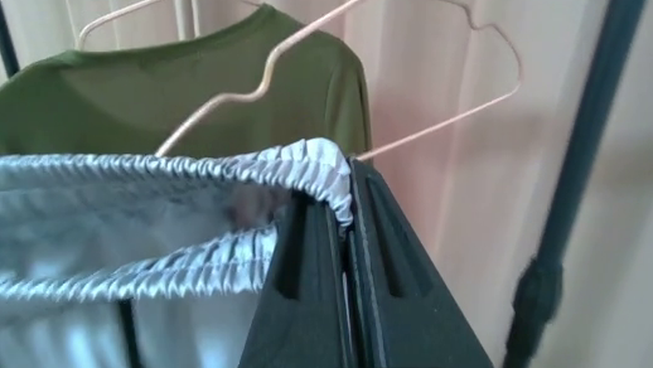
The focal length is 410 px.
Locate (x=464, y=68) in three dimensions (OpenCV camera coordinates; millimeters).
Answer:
(180, -151, 540)

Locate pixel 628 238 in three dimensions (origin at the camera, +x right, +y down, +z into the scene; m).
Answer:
(0.421, 0.077, 0.578)

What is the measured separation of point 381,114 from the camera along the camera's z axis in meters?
0.603

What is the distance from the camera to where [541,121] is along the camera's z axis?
0.539 m

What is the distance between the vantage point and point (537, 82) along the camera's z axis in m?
0.520

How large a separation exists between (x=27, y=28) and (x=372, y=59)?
64.4 cm

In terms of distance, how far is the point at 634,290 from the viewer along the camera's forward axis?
60.7cm

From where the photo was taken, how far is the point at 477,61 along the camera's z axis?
53.1cm

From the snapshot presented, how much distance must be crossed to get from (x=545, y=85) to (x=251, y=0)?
0.410 meters

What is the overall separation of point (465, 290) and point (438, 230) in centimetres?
12.6

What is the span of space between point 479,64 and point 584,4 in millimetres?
124

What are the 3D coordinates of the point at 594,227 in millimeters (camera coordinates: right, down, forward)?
(378, 62, 585)

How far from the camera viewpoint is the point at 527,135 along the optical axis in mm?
552

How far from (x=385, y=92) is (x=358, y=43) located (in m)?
0.077

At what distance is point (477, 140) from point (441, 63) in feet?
0.391

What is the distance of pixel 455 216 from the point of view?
2.101ft

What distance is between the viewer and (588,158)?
0.889 feet

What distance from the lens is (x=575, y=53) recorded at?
493mm
